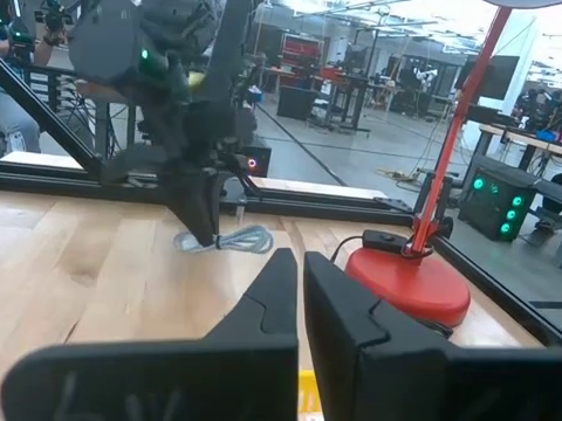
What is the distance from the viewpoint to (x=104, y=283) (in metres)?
0.388

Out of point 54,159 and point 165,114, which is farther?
point 54,159

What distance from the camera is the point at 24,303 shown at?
0.339 metres

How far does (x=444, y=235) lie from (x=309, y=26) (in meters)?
4.298

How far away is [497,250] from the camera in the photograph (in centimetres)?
319.2

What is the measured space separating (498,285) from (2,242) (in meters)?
0.617

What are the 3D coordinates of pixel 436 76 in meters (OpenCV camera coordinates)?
(1.848, -1.599, 4.535)

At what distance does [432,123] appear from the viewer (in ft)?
15.275

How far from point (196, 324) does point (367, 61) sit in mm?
4696

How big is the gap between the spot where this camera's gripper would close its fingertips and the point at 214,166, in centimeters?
30.9

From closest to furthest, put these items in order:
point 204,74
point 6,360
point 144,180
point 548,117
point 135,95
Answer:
point 6,360 → point 135,95 → point 204,74 → point 144,180 → point 548,117

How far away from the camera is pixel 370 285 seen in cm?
44.0

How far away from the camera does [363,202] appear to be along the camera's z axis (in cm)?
72.4

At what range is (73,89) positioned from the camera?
178.7 centimetres

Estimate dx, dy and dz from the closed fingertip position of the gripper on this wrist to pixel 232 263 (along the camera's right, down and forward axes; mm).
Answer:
(-69, 48, 364)

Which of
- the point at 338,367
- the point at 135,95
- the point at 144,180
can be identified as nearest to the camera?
the point at 338,367

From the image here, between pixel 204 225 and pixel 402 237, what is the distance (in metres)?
0.277

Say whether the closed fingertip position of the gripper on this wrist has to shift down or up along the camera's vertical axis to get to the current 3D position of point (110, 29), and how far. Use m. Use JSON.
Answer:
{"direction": "up", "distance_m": 0.178}

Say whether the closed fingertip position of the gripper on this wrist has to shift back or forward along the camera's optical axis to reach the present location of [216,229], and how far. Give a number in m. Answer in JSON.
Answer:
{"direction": "forward", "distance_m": 0.297}

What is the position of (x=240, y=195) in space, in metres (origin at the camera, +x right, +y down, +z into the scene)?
(-0.067, -0.024, 0.626)

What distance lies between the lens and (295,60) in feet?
14.758

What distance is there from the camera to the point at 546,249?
11.215ft

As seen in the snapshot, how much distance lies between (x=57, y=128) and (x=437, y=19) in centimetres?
482.5

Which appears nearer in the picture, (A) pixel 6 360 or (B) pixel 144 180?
(A) pixel 6 360

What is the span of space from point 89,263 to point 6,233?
12.1 cm

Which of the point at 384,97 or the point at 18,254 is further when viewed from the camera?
the point at 384,97

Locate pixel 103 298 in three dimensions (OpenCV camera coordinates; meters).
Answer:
(-0.173, 0.086, 0.367)
